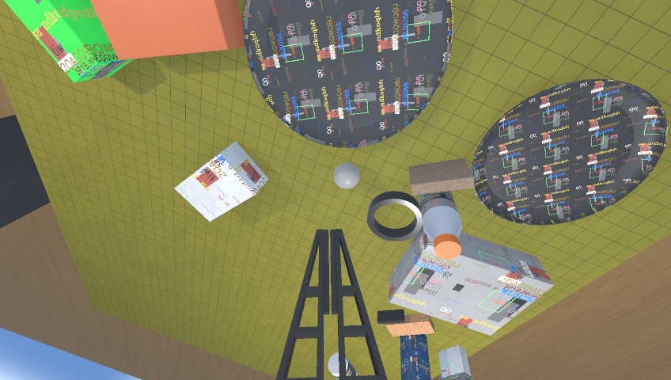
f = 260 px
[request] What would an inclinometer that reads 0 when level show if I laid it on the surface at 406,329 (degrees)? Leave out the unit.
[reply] 0
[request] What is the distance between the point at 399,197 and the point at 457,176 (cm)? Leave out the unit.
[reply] 10
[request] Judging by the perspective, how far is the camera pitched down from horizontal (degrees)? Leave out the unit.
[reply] 55
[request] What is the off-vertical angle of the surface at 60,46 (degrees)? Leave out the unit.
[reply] 90
